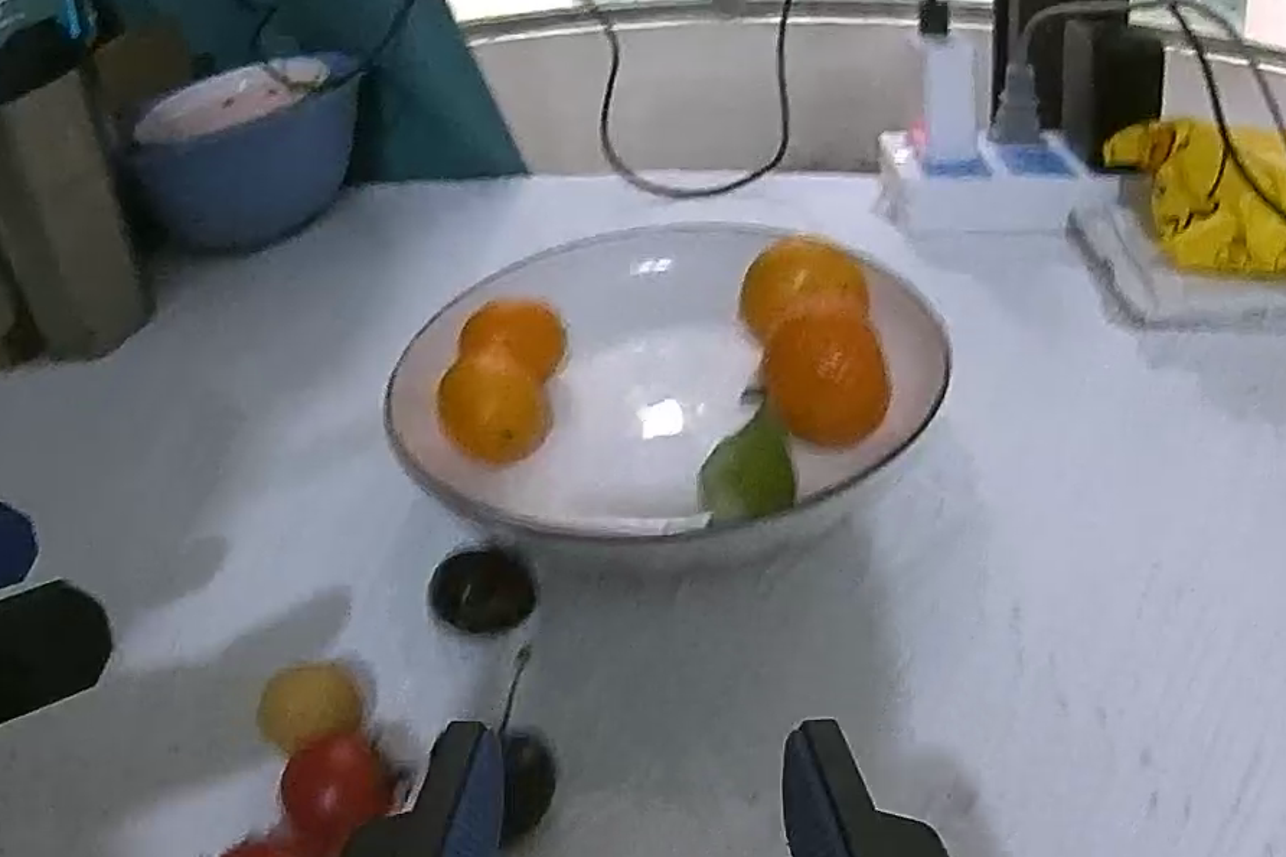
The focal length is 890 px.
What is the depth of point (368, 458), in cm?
30.4
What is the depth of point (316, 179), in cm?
44.6
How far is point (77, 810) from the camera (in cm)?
20.5
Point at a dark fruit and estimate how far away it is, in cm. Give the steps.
Location: (485, 586)
Opposite edges: (427, 590), (538, 590)
Span in the image = 538 - 427 = 111 px
Actual span ≈ 3.0 cm
Depth = focal length × actual span / span in the image = 890 × 3.0 / 111 = 24.1 cm
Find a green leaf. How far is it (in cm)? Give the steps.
Location: (748, 466)
Opposite edges: (700, 470), (790, 453)
Span in the image = √((790 - 700)² + (470 - 453)²) = 92 px
Actual span ≈ 2.7 cm
Depth = focal length × actual span / span in the image = 890 × 2.7 / 92 = 26.1 cm
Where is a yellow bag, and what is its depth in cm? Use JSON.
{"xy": [1250, 212], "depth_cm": 26.6}
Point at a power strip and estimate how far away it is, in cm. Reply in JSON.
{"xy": [986, 175], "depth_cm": 36.1}
